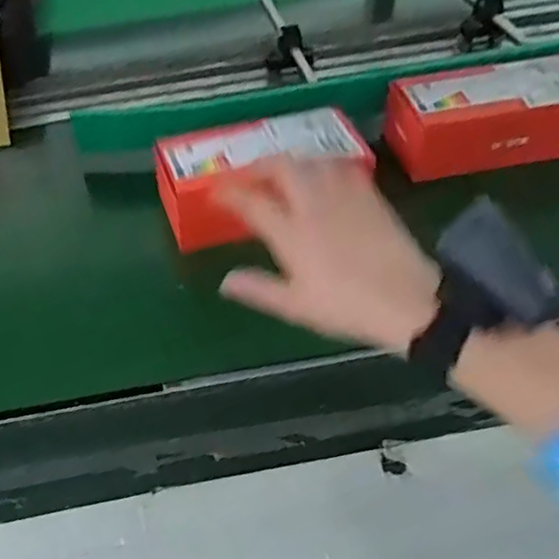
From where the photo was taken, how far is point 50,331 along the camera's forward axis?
0.901 m

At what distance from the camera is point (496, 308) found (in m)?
0.358

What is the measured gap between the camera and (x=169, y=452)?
0.457 meters

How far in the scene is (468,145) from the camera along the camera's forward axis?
0.671 metres

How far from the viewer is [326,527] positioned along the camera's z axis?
418 millimetres

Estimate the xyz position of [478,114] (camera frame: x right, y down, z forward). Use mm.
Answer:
(174, -139, 664)

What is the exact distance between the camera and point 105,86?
32.46 inches

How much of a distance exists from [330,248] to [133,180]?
14.66 inches

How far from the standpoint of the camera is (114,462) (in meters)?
0.450

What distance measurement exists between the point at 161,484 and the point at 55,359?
0.522 metres

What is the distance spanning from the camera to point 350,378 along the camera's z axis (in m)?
0.492

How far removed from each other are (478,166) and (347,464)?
1.168ft

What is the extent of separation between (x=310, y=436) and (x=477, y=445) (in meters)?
0.111

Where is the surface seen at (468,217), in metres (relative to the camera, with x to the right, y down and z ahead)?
(0.097, -0.028, 0.378)

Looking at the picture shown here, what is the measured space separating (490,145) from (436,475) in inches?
13.86

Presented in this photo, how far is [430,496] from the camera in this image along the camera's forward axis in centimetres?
43.3

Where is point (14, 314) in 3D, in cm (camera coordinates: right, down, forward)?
(-36.3, 4.9, 88.5)
